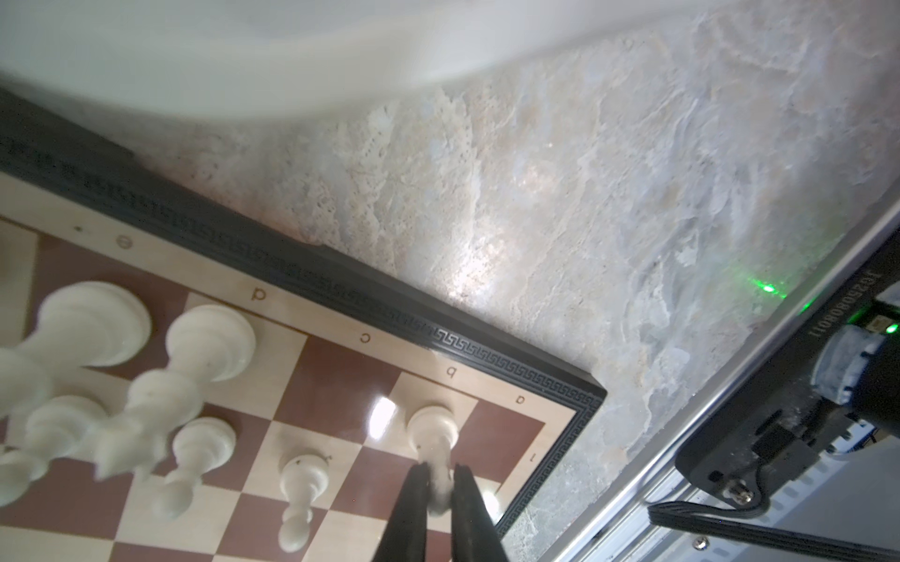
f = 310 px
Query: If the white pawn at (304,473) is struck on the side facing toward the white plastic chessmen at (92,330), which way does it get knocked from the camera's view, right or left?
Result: right
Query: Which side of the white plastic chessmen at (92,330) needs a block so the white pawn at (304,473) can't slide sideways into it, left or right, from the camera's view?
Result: right
